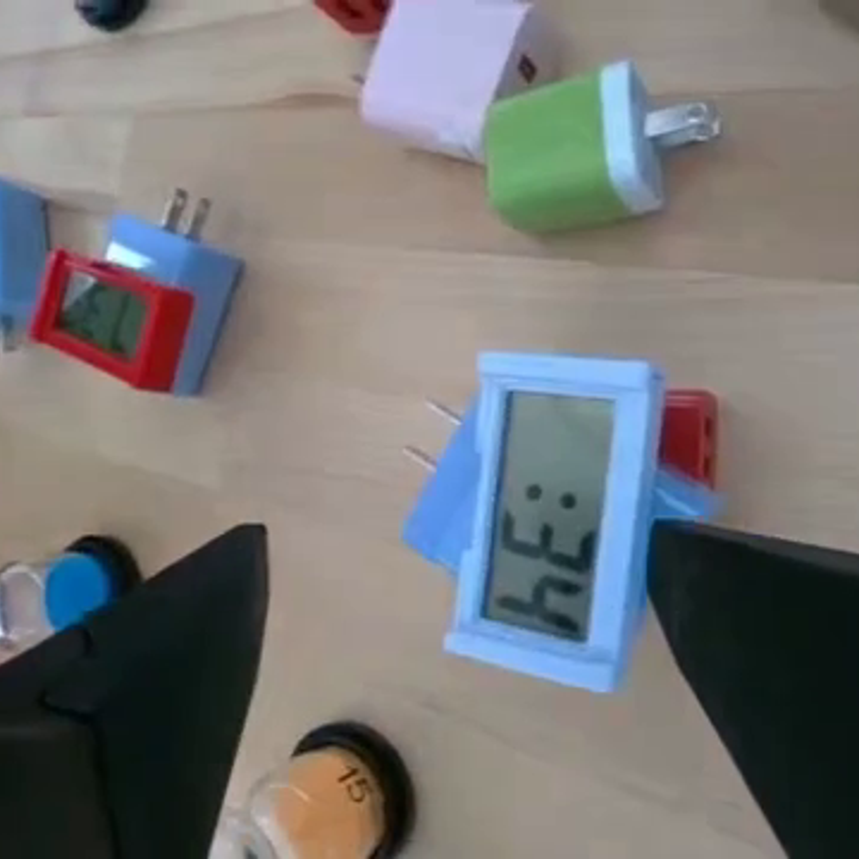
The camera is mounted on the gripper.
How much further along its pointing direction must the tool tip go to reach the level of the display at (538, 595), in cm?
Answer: 3.5
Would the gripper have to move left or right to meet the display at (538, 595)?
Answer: right
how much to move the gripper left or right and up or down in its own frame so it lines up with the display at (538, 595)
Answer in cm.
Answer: right by 1.7, down by 2.9
